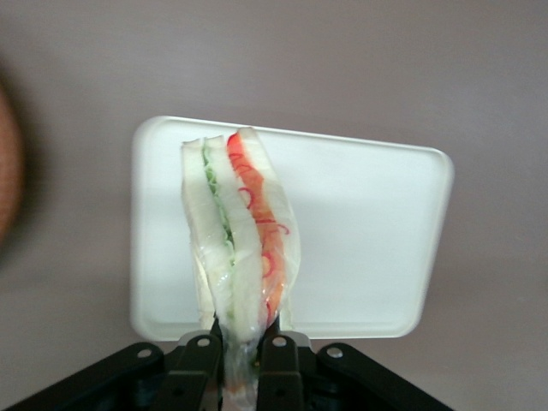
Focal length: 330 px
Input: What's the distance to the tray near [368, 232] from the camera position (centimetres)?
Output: 43.4
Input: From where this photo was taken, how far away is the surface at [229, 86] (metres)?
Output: 0.364
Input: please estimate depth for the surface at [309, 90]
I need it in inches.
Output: 15.0
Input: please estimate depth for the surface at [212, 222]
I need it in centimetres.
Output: 14.8
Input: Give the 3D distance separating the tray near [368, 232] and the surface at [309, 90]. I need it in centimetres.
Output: 19.4
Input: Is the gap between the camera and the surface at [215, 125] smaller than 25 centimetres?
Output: No
